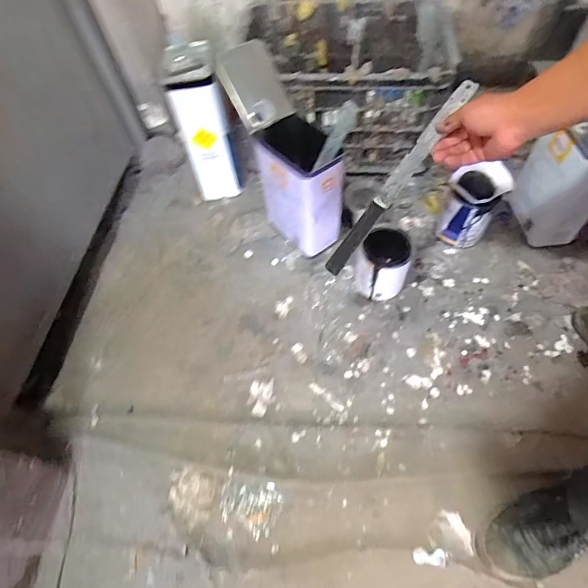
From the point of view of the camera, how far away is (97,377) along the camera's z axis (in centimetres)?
83.8

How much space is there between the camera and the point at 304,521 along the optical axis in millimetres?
653

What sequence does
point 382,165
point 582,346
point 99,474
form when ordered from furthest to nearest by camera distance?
point 382,165, point 582,346, point 99,474

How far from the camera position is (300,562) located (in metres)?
0.629

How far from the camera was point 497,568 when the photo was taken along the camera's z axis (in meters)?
0.574

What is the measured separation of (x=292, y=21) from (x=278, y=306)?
78.5cm

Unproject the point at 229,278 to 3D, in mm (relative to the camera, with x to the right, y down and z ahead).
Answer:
(-154, -36, 935)

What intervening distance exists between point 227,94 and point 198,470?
745 millimetres

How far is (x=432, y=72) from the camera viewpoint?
82.4cm

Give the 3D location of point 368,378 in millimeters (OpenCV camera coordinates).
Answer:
(145, 165, 771)

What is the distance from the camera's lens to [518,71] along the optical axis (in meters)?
1.186

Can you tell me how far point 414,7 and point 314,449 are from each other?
1169 mm

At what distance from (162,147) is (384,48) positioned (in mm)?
708

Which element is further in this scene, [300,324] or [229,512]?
[300,324]

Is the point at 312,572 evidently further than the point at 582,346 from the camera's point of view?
No

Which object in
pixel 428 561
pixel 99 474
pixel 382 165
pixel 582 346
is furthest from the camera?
pixel 382 165

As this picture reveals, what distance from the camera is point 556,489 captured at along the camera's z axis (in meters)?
0.603

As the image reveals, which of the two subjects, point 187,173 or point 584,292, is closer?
point 584,292

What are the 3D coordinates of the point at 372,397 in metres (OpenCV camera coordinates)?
(0.150, 0.198, 0.752)

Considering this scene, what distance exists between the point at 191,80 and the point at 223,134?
139 millimetres

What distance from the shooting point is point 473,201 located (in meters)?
0.834

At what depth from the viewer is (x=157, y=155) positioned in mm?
1141

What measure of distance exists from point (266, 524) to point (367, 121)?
870 millimetres
